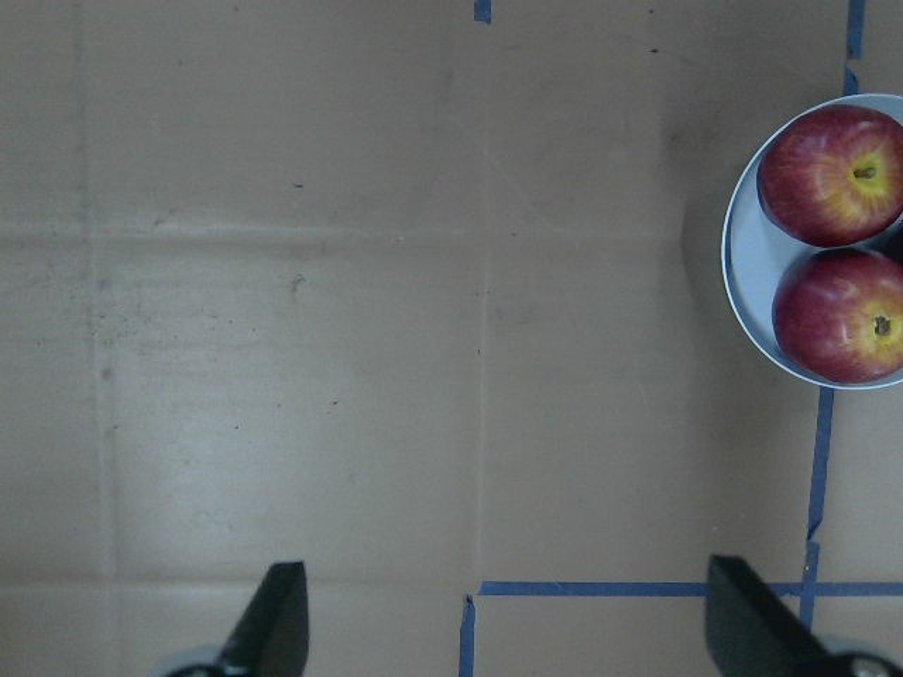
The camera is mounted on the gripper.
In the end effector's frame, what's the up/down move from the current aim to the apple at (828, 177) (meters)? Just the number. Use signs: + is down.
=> -0.125
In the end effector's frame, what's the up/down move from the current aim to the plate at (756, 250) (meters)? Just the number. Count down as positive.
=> -0.088
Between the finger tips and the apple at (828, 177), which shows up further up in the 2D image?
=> the apple at (828, 177)
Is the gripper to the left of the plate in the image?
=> yes
